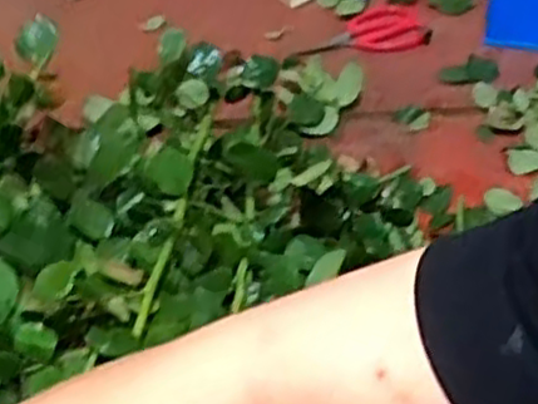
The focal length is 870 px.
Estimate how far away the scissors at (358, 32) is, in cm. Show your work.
Edge pixels: (299, 50), (422, 46)
Physical size across the line of sight ≈ 14.4 cm
Apparent size = √((422 - 299)² + (50 - 46)²) = 123 px
Depth = focal length · physical size / apparent size = 870 · 14.4 / 123 = 101.9 cm
